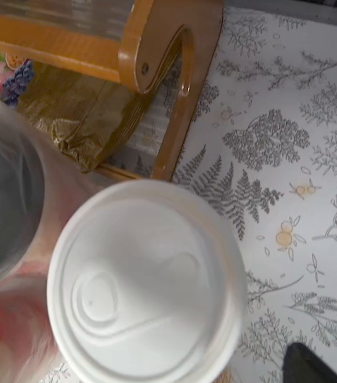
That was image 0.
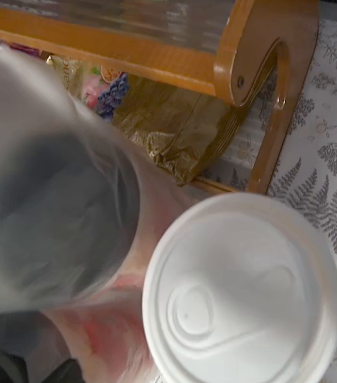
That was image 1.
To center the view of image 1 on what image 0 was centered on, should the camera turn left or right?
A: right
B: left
A
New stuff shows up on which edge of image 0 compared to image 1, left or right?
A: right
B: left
A
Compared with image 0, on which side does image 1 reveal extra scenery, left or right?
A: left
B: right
A
